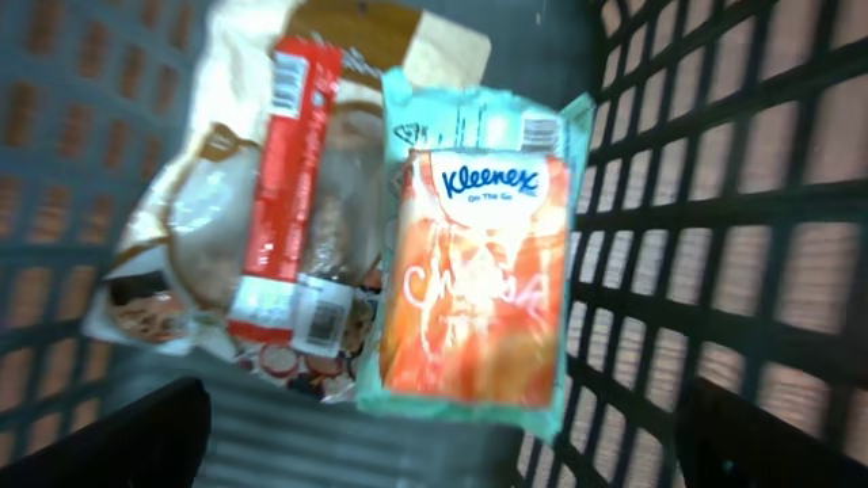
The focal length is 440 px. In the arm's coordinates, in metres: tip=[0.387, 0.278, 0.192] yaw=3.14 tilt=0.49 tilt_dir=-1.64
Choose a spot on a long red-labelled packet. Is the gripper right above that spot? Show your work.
Long red-labelled packet: pixel (293, 204)
Spot straight below the gripper: (427, 363)
Error right in the picture ≈ -0.067 m
Error up in the picture ≈ 0.060 m
Picture right, in the arm's axes = (cos(yaw), sin(yaw)) = (cos(3.14), sin(3.14)) = (-1.000, 0.002)
Picture up, in the arm's axes = (-sin(yaw), cos(yaw)) = (-0.002, -1.000)
Move = error right × picture right + error up × picture up = -0.067 × (-1.000, 0.002) + 0.060 × (-0.002, -1.000) = (0.067, -0.060) m
New position = tip + move = (0.387, 0.278) + (0.067, -0.060) = (0.454, 0.218) m
Distance to move = √(0.067² + (-0.060)²) = 0.090 m
Lined up (within 0.02 m)? 0.090 ≥ 0.02, so no
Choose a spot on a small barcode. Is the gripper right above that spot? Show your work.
Small barcode: pixel (323, 315)
Spot straight below the gripper: (427, 363)
Error right in the picture ≈ -0.052 m
Error up in the picture ≈ 0.002 m
Picture right, in the arm's axes = (cos(yaw), sin(yaw)) = (cos(3.14), sin(3.14)) = (-1.000, 0.002)
Picture up, in the arm's axes = (-sin(yaw), cos(yaw)) = (-0.002, -1.000)
Move = error right × picture right + error up × picture up = -0.052 × (-1.000, 0.002) + 0.002 × (-0.002, -1.000) = (0.052, -0.002) m
New position = tip + move = (0.387, 0.278) + (0.052, -0.002) = (0.439, 0.276) m
Distance to move = √(0.052² + (-0.002)²) = 0.052 m
Lined up (within 0.02 m)? 0.052 ≥ 0.02, so no
